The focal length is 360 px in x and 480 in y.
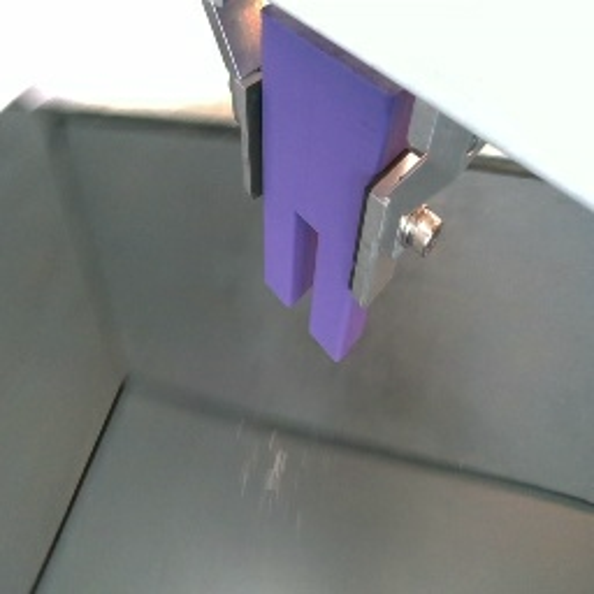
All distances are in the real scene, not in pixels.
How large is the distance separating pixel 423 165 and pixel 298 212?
6.2 cm

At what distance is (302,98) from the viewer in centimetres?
12.2

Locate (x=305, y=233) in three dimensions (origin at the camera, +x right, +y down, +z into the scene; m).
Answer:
(0.007, -0.023, 0.167)

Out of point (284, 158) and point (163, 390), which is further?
point (163, 390)

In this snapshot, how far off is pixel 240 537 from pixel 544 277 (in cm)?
30.3

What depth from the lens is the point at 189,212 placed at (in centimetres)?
34.6

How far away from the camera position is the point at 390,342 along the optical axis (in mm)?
328

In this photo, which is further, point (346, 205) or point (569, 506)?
point (569, 506)

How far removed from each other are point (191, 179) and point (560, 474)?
386 mm

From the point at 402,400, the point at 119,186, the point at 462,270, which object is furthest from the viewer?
the point at 119,186

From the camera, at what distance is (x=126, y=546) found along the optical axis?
31.5 centimetres

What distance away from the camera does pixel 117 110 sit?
371mm

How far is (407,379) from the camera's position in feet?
1.081

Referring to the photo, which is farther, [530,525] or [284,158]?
[530,525]

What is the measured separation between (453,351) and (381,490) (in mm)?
115

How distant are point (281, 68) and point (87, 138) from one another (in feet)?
1.046

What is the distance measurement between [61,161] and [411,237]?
38.0cm

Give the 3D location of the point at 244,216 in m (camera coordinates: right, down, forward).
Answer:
(-0.042, -0.058, 0.338)

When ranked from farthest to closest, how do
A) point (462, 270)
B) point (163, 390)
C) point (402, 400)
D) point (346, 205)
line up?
point (163, 390), point (402, 400), point (462, 270), point (346, 205)

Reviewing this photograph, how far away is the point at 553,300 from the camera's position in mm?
295

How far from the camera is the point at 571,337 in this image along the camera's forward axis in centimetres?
29.6

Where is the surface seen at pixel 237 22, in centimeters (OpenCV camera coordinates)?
(-1.8, -7.1, 12.2)

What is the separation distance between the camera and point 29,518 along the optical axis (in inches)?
12.17
